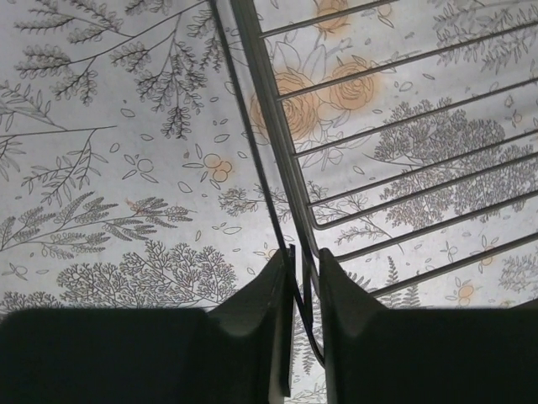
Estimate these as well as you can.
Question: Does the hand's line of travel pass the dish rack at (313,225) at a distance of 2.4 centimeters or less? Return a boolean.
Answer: false

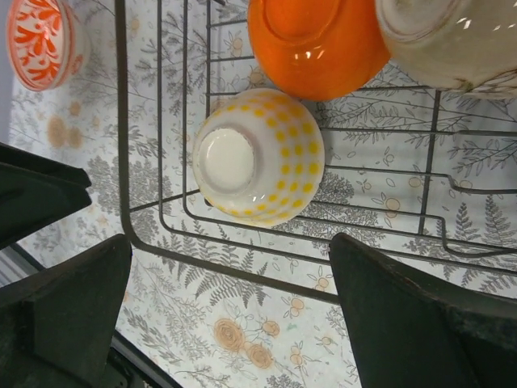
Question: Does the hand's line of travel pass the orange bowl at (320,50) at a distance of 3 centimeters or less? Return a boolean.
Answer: false

